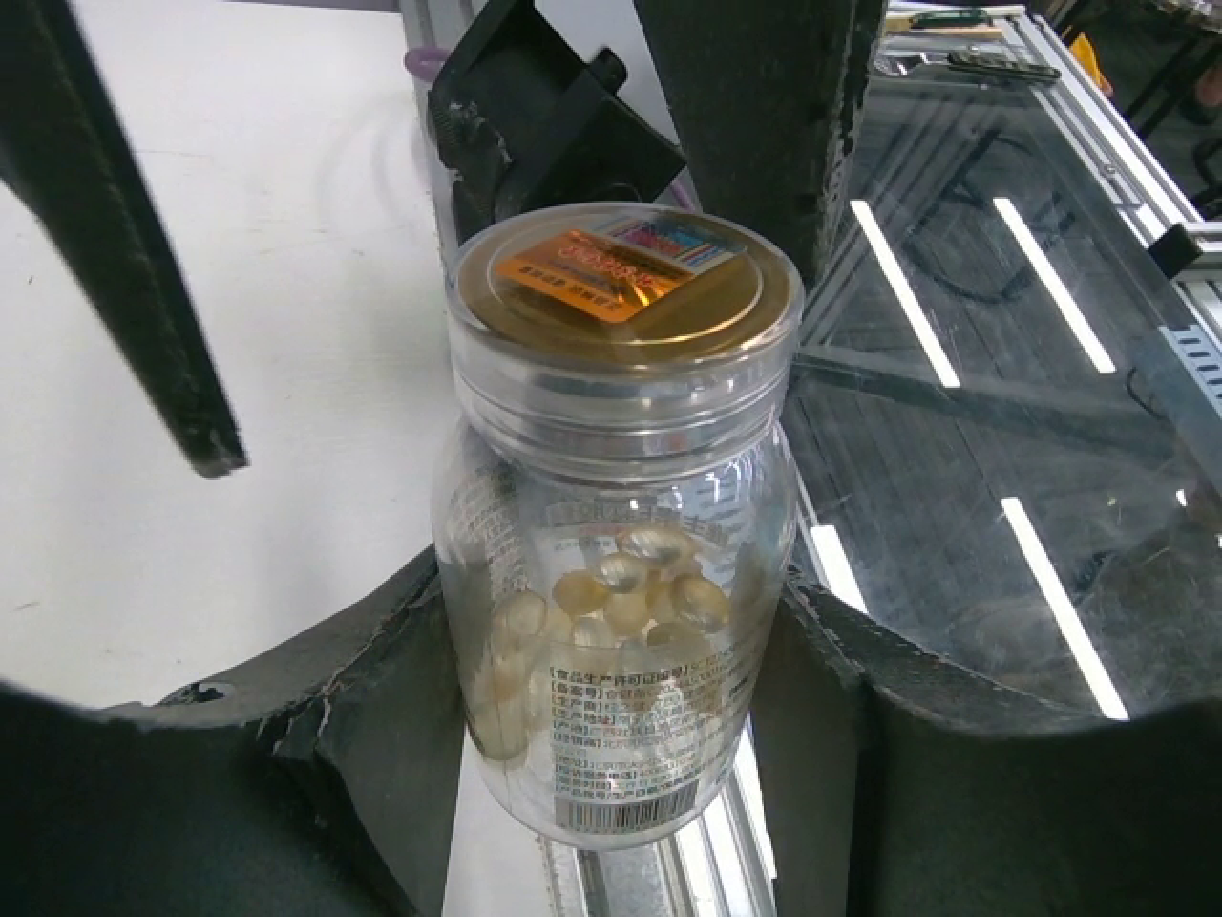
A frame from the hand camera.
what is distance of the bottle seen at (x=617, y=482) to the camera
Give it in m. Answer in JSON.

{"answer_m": 0.08}

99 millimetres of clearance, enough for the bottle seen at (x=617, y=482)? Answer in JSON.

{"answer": true}

